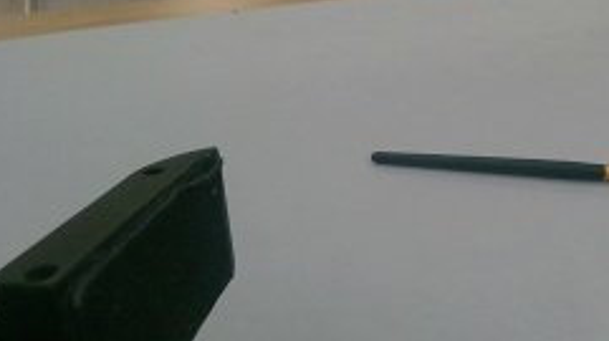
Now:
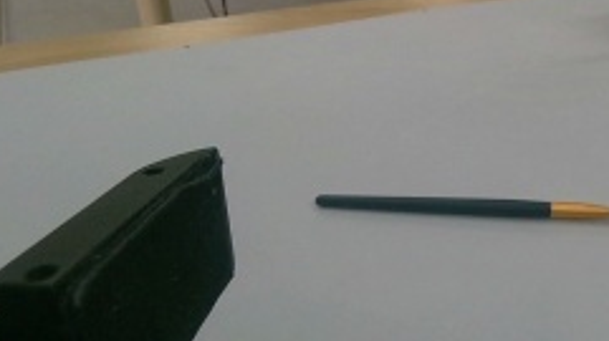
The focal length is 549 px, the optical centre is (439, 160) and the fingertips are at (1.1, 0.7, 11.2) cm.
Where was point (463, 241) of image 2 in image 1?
[517, 199]
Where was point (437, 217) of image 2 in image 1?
[489, 176]
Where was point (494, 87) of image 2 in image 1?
[538, 56]
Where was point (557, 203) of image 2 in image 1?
out of view
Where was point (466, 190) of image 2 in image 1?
[517, 152]
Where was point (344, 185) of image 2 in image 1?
[393, 144]
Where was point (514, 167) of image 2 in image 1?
[564, 132]
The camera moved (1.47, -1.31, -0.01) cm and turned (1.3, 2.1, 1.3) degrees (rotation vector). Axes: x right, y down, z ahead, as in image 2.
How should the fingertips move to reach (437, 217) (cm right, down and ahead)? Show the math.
Same point in image 1: (489, 176)
Lens distortion: small
With the camera's turn undone = (489, 176) rotated by (-1.3, -2.1, -1.3) degrees = (469, 188)
Disparity in x = 469 - 437 = 32 px
Pixels from centre = 469 - 439 = 30 px
Depth = (focal length * move right - pixels from centre * move ahead) / disparity = (549 * 1.47 - 30 * (-0.01)) / 32 = (807.03 - (-0.3)) / 32 = 807.33 / 32 = 25.2 cm
Right of the camera = (x - centre x) * depth / focal length = (437 - 439) * 25.2 / 549 = -0.1 cm
Down from the camera = (y - centre y) * depth / focal length = (217 - 160) * 25.2 / 549 = 2.6 cm
Offset = (right, down, depth) - fingertips = (-0.1, 2.6, 25.2) - (1.1, 0.7, 11.2) = (-1.2, 1.9, 14.0) cm
If I closed now, would that point be between the fingertips? no
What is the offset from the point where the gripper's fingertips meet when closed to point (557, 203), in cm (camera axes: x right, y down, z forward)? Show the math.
Same point in image 1: out of view, so can't triangulate
Depth: about 25.9 cm
Right of the camera = (x - centre x) * depth / focal length = (557 - 439) * 25.9 / 549 = 5.6 cm
Down from the camera = (y - centre y) * depth / focal length = (203 - 160) * 25.9 / 549 = 2.0 cm
Offset = (right, down, depth) - fingertips = (5.6, 2.0, 25.9) - (1.1, 0.7, 11.2) = (4.5, 1.3, 14.7) cm
If I closed now, would that point be between the fingertips? no
